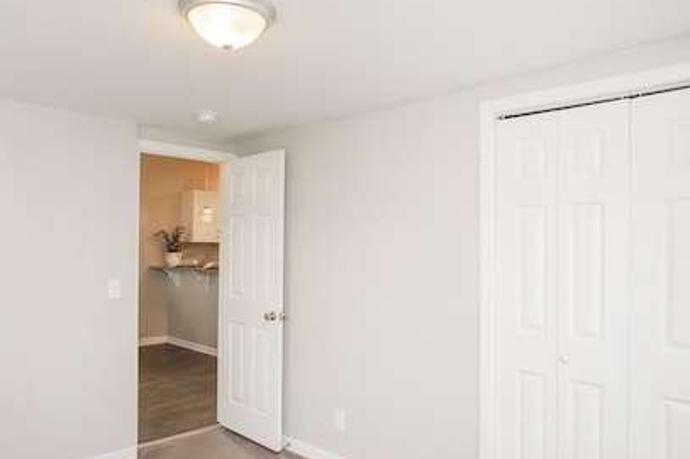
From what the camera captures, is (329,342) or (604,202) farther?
(329,342)

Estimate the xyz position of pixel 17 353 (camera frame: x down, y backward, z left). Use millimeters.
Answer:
(752, -3081, 1983)

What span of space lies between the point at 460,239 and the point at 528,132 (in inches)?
25.6

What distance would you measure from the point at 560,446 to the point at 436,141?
170 cm

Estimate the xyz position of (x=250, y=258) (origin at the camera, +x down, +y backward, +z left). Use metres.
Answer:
(0.22, -3.92, 0.72)

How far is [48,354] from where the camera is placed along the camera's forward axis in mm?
3206

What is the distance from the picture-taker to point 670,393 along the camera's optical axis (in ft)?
7.17

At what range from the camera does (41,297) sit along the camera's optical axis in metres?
3.19

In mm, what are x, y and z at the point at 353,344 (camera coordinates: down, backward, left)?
(758, -3359, -55)

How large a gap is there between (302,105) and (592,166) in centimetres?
167

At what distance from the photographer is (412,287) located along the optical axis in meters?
3.04

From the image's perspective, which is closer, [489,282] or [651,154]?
[651,154]

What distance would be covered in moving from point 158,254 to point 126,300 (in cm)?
394

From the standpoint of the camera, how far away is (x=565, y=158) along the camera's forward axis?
249 cm

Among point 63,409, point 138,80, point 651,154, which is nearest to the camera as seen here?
point 651,154

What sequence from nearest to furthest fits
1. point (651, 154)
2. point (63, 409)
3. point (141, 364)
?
point (651, 154)
point (63, 409)
point (141, 364)

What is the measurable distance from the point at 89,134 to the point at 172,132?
62 centimetres

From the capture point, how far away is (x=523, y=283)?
2.62 m

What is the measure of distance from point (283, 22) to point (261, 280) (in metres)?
2.21

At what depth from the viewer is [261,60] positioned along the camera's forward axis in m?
2.39

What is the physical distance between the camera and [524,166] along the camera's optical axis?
2.62 meters

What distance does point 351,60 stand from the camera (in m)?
2.39

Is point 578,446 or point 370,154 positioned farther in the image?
point 370,154
